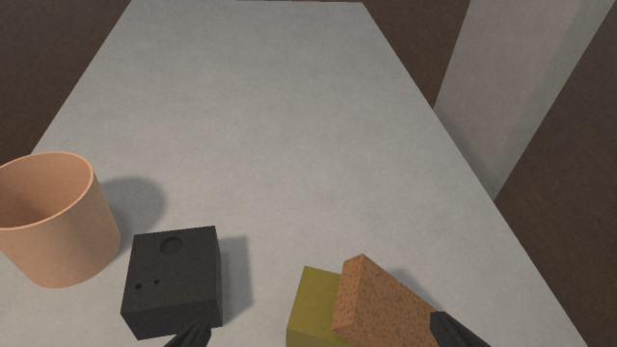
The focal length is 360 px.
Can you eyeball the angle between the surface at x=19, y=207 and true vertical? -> about 2 degrees
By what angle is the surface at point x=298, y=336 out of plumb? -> about 1 degree
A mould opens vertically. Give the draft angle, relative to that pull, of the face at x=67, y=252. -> about 2 degrees
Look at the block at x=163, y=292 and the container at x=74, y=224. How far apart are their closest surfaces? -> about 0.050 m
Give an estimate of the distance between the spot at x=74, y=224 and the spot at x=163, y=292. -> about 0.138 m
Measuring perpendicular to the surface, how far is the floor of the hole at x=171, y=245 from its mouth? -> about 0.008 m
